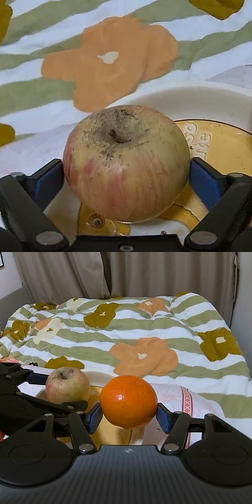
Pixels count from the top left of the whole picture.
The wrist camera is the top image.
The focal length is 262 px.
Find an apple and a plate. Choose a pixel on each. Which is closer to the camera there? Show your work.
Apple: at (127, 161), depth: about 11.8 cm
Plate: at (214, 99), depth: about 19.3 cm
Compare the depths: 11.8 < 19.3
Answer: apple
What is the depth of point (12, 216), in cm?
7.2
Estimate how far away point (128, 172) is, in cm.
11.6
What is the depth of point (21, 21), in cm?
62.0
